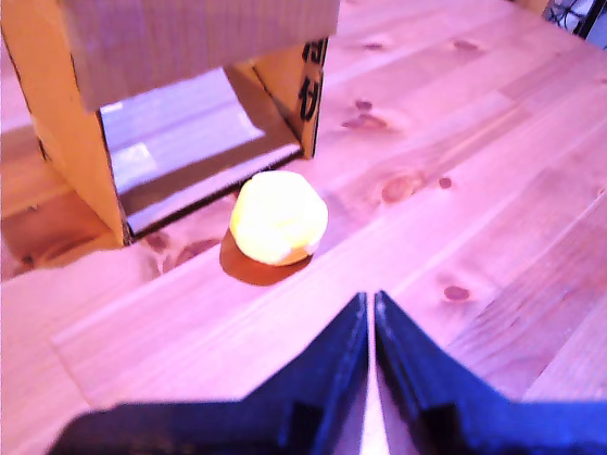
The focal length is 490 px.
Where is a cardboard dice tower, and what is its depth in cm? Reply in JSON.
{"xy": [167, 52], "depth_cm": 23.7}
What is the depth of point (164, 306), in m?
0.274
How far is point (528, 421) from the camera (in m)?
0.054
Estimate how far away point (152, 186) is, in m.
0.319
